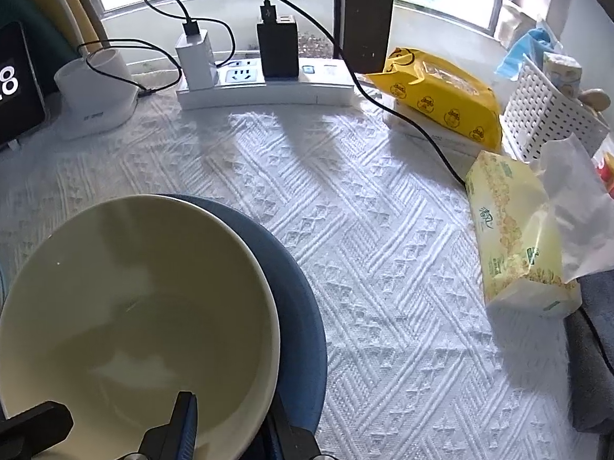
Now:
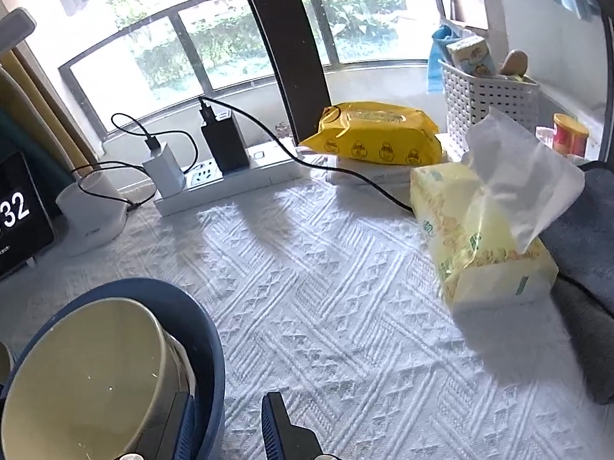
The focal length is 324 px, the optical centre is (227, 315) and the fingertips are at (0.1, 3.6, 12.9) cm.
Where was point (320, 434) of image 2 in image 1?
[357, 399]
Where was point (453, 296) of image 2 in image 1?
[497, 293]
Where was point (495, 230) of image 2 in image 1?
[549, 250]
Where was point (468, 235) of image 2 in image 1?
[525, 244]
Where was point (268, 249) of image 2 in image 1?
[313, 177]
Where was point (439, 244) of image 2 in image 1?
[495, 238]
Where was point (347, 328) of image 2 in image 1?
[392, 291]
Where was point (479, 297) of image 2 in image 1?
[516, 301]
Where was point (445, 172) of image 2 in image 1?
[515, 171]
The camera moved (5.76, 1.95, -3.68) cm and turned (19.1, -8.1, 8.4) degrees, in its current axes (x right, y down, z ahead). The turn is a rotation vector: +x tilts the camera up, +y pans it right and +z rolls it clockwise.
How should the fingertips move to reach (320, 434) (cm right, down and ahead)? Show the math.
In image 1: (357, 399)
Lens distortion: noticeable, but triangulation still works here
Without the rotation = (357, 399) rotated by (-19.1, 8.1, -8.4) degrees = (463, 513)
Disparity in x = 463 - 320 = 143 px
Pixels from centre = 463 - 227 = 236 px
Depth = (focal length × move right - pixels from centre × move ahead) / disparity = (324 × 5.76 - 236 × (-3.68)) / 143 = (1866.24 - (-868.48)) / 143 = 2734.72 / 143 = 19.1 cm
Right of the camera ≈ 6.0 cm
Down from the camera ≈ 7.6 cm
From the fingertips = (right, down, depth) - fingertips = (6.0, 7.6, 19.1) - (0.1, 3.6, 12.9) = (5.9, 4.0, 6.2) cm
Between the fingers? no
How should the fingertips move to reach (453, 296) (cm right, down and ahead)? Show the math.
In image 1: (497, 293)
Lens distortion: too large to triangulate
Depth ≈ 17.6 cm
Right of the camera ≈ 15.0 cm
Down from the camera ≈ -1.3 cm
From the fingertips = (right, down, depth) - fingertips = (15.0, -1.3, 17.6) - (0.1, 3.6, 12.9) = (14.9, -4.9, 4.7) cm
Between the fingers? no
